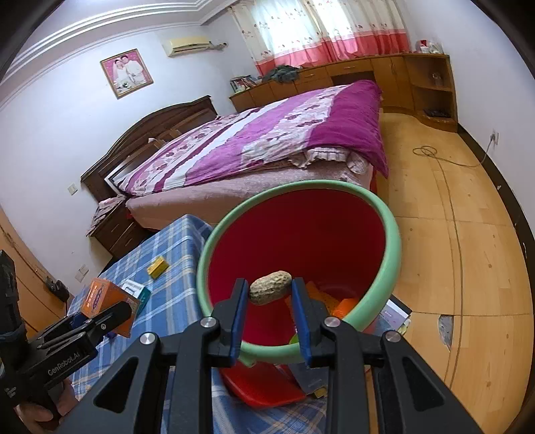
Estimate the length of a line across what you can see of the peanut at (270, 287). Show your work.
Physical span: about 1.6 cm
Endpoints: (266, 275), (275, 300)
Span in the image = sqrt((275 - 266)^2 + (300 - 275)^2) = 27 px
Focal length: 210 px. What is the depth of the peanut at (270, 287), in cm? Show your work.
Depth = focal length * physical span / span in the image = 210 * 1.6 / 27 = 12.4 cm
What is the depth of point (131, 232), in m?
1.59
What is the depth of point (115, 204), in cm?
147.7
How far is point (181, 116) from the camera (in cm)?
219.1
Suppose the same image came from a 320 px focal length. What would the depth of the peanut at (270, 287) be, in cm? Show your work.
Depth = focal length * physical span / span in the image = 320 * 1.6 / 27 = 19.0 cm
